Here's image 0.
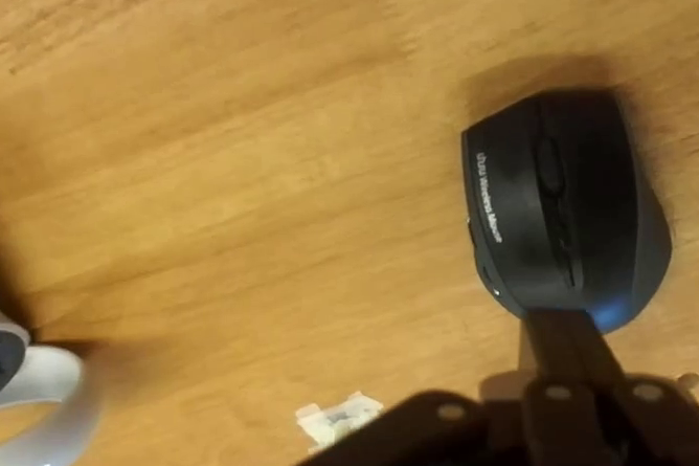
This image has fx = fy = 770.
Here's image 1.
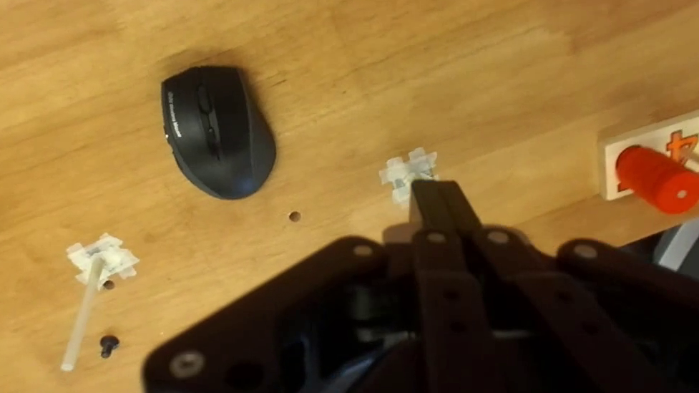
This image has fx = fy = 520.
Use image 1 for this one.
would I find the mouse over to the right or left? Left.
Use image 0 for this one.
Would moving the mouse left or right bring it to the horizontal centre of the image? Left.
